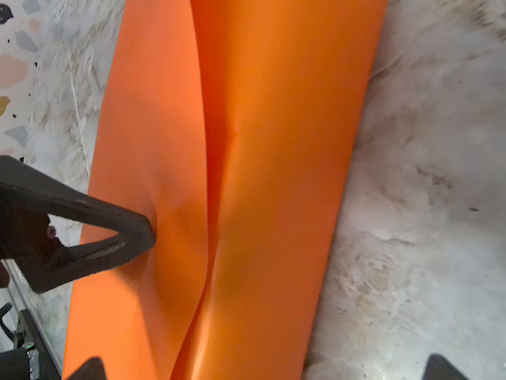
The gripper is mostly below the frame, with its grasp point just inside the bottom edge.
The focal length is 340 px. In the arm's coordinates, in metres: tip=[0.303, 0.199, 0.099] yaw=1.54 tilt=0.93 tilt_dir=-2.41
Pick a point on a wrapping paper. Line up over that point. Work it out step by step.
Wrapping paper: at (253, 16)
Going straight down, the gripper lands at: (394, 322)
Gap right in the image: about -0.010 m
Gap up in the image: about 0.107 m
Image right, in the arm's axes = (cos(yaw), sin(yaw)) = (cos(1.54), sin(1.54)) = (0.031, 1.000)
Image up, in the arm's axes = (-sin(yaw), cos(yaw)) = (-1.000, 0.031)
Move = gap right * image right + gap up * image up = -0.010 * (0.031, 1.000) + 0.107 * (-1.000, 0.031) = (-0.107, -0.007) m
New position = tip + move = (0.303, 0.199) + (-0.107, -0.007) = (0.196, 0.192) m
Distance to move = sqrt((-0.107)^2 + (-0.007)^2) = 0.107 m
Lined up before moving (within 0.02 m)? 0.107 >= 0.02, so no
